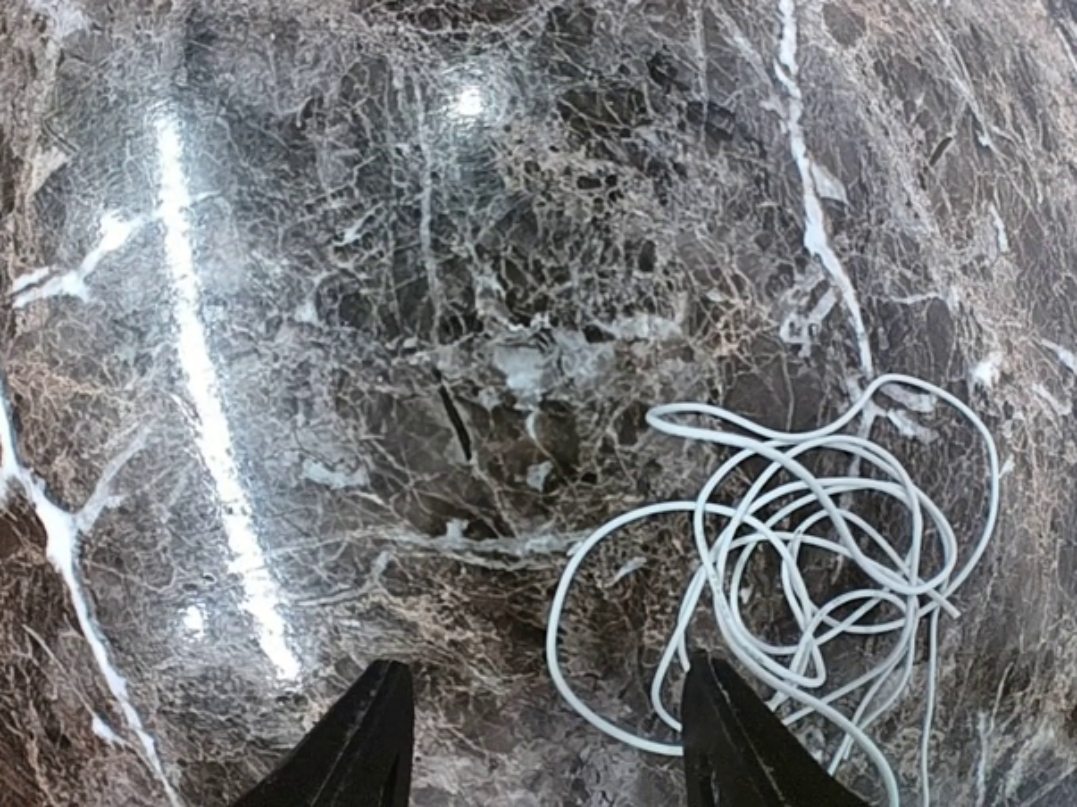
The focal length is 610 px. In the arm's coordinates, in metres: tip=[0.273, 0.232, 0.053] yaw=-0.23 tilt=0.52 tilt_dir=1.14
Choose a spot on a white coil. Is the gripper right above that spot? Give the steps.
White coil: pixel (790, 668)
Going straight down, the gripper lands at: (527, 615)
Error right in the picture ≈ 0.069 m
Error up in the picture ≈ -0.021 m
Picture right, in the arm's axes = (cos(yaw), sin(yaw)) = (cos(-0.23), sin(-0.23)) = (0.974, -0.228)
Picture up, in the arm's axes = (-sin(yaw), cos(yaw)) = (0.228, 0.974)
Move = error right · picture right + error up · picture up = 0.069 · (0.974, -0.228) + (-0.021) · (0.228, 0.974) = (0.062, -0.036) m
New position = tip + move = (0.273, 0.232) + (0.062, -0.036) = (0.335, 0.196) m
Distance to move = √(0.062² + (-0.036)²) = 0.072 m
Lined up (within 0.02 m)? 0.072 ≥ 0.02, so no
